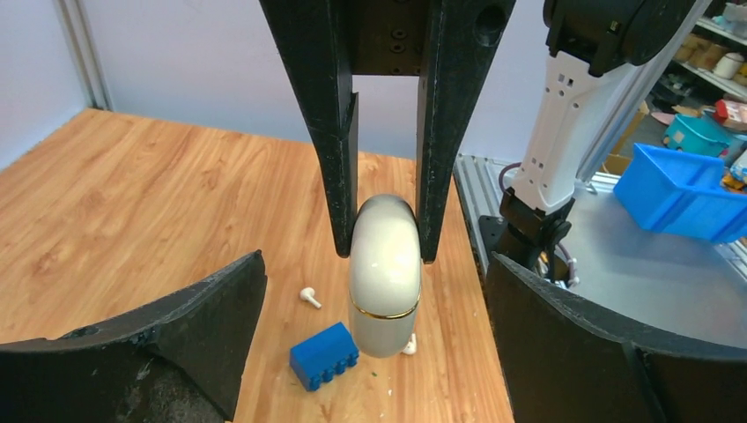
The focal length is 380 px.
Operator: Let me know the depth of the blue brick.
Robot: 15.5 in
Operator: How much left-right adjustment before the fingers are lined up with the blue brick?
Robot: left by 2.2 in
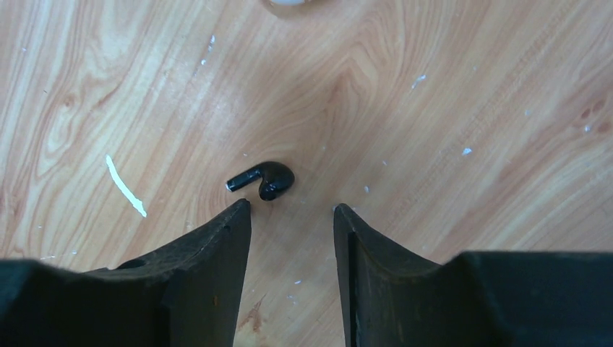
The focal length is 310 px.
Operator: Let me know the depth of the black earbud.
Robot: 5.5 in
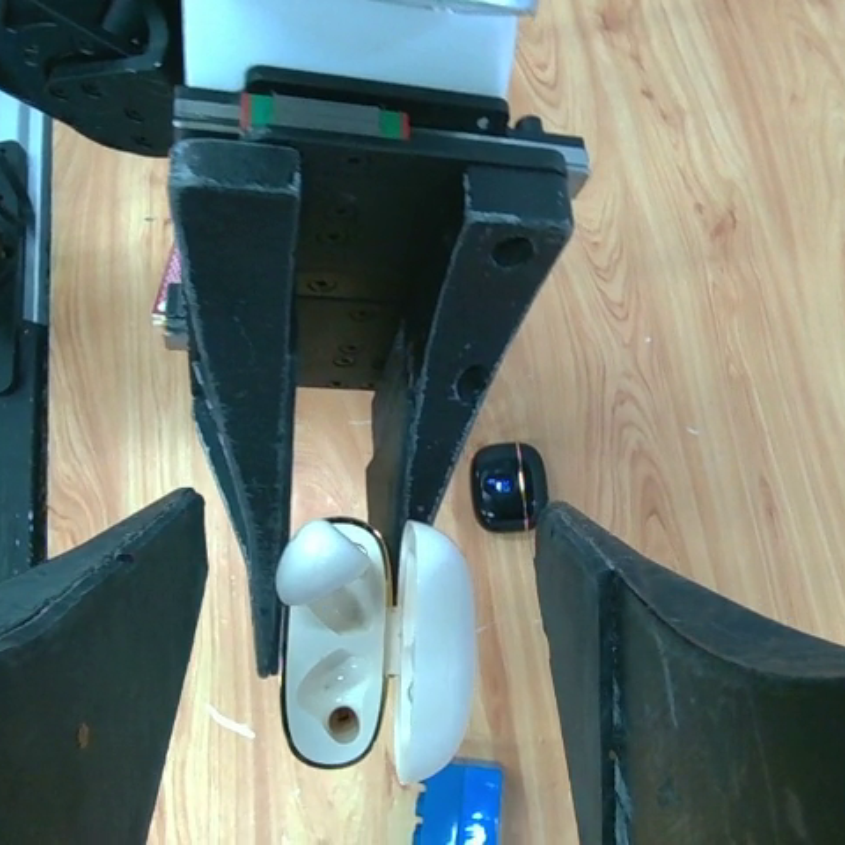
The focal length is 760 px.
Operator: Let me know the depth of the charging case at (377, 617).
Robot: 6.4 in
